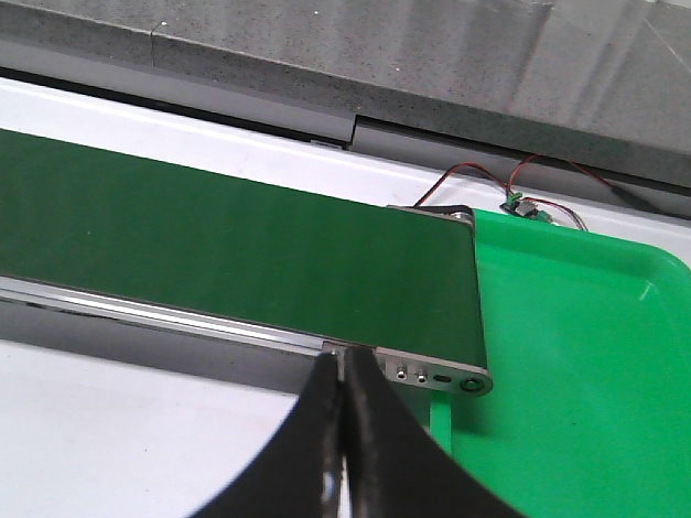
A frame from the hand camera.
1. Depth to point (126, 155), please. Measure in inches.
Estimated at 17.4 in.
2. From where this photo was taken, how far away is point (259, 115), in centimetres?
It's 61.8 cm away.
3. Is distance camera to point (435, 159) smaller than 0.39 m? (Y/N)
N.
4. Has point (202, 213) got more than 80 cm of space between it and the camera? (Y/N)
N.
